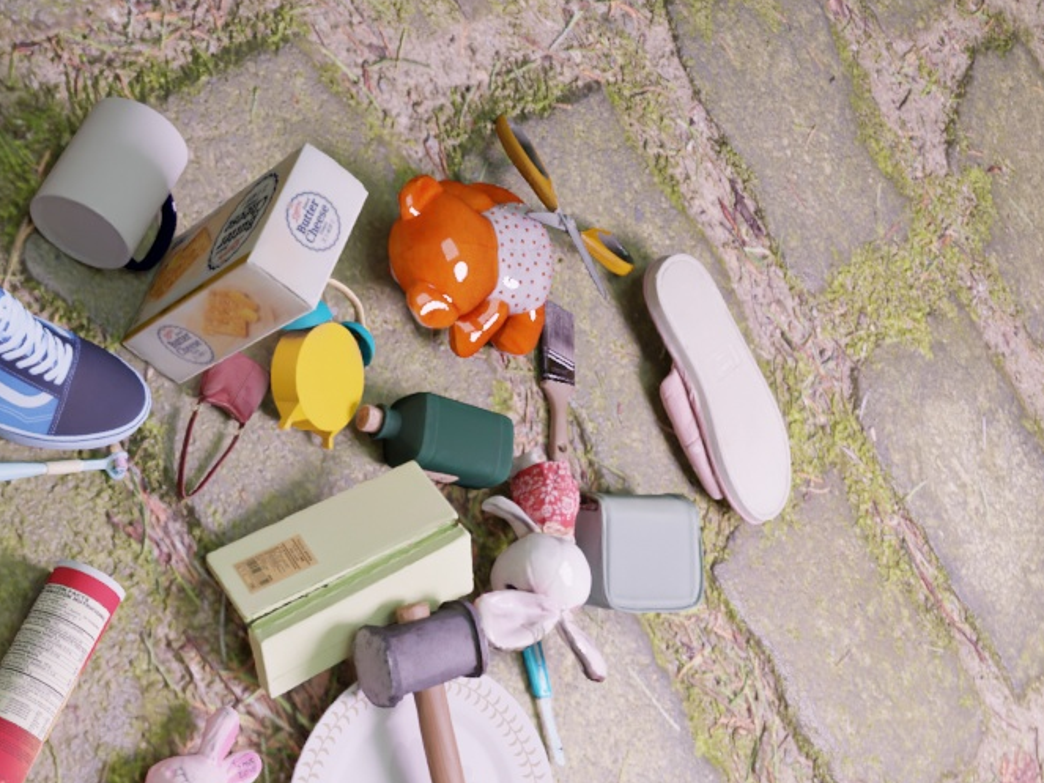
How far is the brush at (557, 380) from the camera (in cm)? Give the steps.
Edge pixels: (555, 303), (555, 460)
Actual span across the view: about 14.2 cm
Span in pixels = 460 - 303 = 157 px
Focal length: about 1440 px
Depth = focal length * actual span / span in pixels = 1440 * 14.2 / 157 = 130.2 cm
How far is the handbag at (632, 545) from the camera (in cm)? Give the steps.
Edge pixels: (576, 542), (701, 542)
Actual span across the view: about 11.0 cm
Span in pixels = 701 - 576 = 125 px
Depth = focal length * actual span / span in pixels = 1440 * 11.0 / 125 = 126.7 cm
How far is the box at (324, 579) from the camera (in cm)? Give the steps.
Edge pixels: (248, 636), (468, 533)
Actual span across the view: about 18.3 cm
Span in pixels = sqrt((468 - 248)^2 + (636 - 533)^2) = 243 px
Depth = focal length * actual span / span in pixels = 1440 * 18.3 / 243 = 108.4 cm
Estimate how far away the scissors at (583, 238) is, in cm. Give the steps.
Edge pixels: (494, 121), (629, 274)
Actual span across the view: about 18.4 cm
Span in pixels = sqrt((629 - 494)^2 + (274 - 121)^2) = 204 px
Depth = focal length * actual span / span in pixels = 1440 * 18.4 / 204 = 129.9 cm
